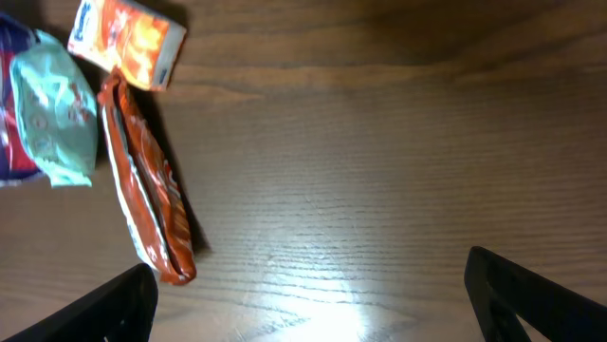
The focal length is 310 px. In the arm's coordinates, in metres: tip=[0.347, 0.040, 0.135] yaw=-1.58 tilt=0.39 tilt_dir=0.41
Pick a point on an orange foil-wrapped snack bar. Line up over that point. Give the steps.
Orange foil-wrapped snack bar: at (146, 185)
Where the gripper would land: (332, 201)
Error right in the image ≈ -0.140 m
Error up in the image ≈ 0.012 m
Image right, in the arm's axes = (cos(yaw), sin(yaw)) = (cos(-1.58), sin(-1.58)) = (-0.009, -1.000)
Image up, in the arm's axes = (-sin(yaw), cos(yaw)) = (1.000, -0.009)
Move = error right × image right + error up × image up = -0.140 × (-0.009, -1.000) + 0.012 × (1.000, -0.009) = (0.013, 0.140) m
Goal = tip + move = (0.347, 0.040) + (0.013, 0.140) = (0.360, 0.180) m
Distance to move = √(0.013² + 0.140²) = 0.141 m
Lined up before moving (within 0.02 m)? 0.141 ≥ 0.02, so no
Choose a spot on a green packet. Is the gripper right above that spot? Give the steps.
Green packet: at (55, 104)
Where the gripper would land: (332, 201)
Error right in the image ≈ -0.211 m
Error up in the image ≈ 0.073 m
Image right, in the arm's axes = (cos(yaw), sin(yaw)) = (cos(-1.58), sin(-1.58)) = (-0.009, -1.000)
Image up, in the arm's axes = (-sin(yaw), cos(yaw)) = (1.000, -0.009)
Move = error right × image right + error up × image up = -0.211 × (-0.009, -1.000) + 0.073 × (1.000, -0.009) = (0.075, 0.210) m
Goal = tip + move = (0.347, 0.040) + (0.075, 0.210) = (0.422, 0.250) m
Distance to move = √(0.075² + 0.210²) = 0.223 m
Lined up (within 0.02 m)? 0.223 ≥ 0.02, so no
